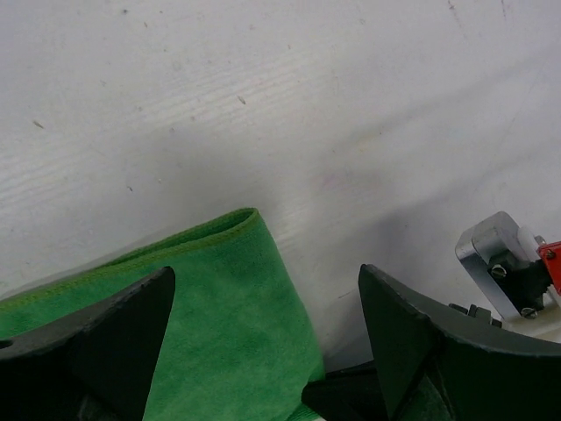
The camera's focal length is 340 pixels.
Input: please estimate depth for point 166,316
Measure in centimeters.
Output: 13.8 cm or so.
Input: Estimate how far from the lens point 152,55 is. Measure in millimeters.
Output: I'd say 184 mm.
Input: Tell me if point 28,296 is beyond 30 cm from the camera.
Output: no
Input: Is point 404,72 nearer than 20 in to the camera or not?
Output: yes
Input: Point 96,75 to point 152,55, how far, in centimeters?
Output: Approximately 3.1 cm.
